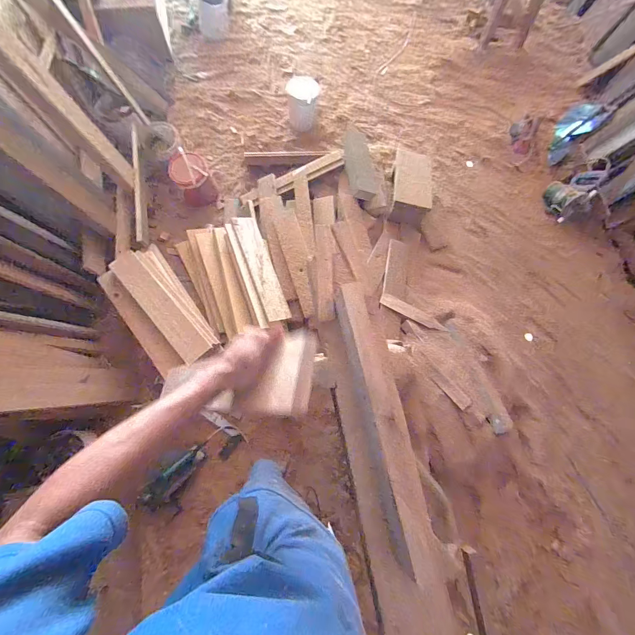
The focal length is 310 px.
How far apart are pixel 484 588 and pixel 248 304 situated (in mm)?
1646

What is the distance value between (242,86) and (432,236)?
1.56 metres

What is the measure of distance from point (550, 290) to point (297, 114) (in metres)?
1.80

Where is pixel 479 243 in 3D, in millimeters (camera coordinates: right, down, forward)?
(976, -444, 1864)

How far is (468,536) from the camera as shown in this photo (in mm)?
1402

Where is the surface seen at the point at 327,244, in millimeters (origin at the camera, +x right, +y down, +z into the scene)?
(26, -176, 757)

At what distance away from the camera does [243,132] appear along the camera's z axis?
1930mm

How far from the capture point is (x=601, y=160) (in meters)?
1.84

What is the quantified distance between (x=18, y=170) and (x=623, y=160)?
2.83 meters

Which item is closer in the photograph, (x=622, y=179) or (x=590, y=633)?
(x=590, y=633)

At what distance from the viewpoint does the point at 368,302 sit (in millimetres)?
1457

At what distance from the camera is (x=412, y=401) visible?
1343 millimetres

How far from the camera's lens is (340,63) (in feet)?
7.29

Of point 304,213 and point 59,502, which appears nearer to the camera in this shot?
point 59,502

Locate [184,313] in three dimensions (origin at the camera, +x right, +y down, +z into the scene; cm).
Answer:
(-50.4, -1.4, 118.8)

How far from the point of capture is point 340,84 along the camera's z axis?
216.3cm

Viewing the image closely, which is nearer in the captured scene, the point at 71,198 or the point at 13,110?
the point at 13,110

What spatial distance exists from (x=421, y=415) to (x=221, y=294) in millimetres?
1035

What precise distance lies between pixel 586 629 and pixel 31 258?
104.30 inches

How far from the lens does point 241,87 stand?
205.6 cm

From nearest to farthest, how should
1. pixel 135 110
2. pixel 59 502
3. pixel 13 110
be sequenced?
1. pixel 59 502
2. pixel 13 110
3. pixel 135 110

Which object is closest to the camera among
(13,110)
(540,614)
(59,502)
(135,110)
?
(59,502)

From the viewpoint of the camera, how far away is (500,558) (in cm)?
132.3
